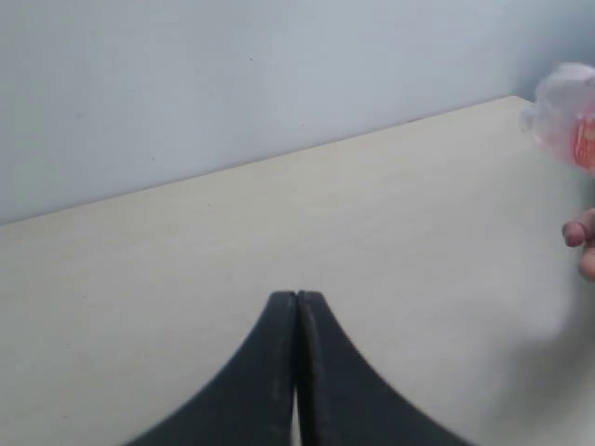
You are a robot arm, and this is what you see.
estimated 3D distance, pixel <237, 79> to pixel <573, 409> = 0.535 m
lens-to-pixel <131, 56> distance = 0.549 m
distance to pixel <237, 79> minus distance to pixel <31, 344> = 0.191 m
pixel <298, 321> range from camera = 0.099 m
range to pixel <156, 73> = 0.575 m
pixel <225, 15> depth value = 0.576 m
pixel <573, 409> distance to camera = 0.411 m
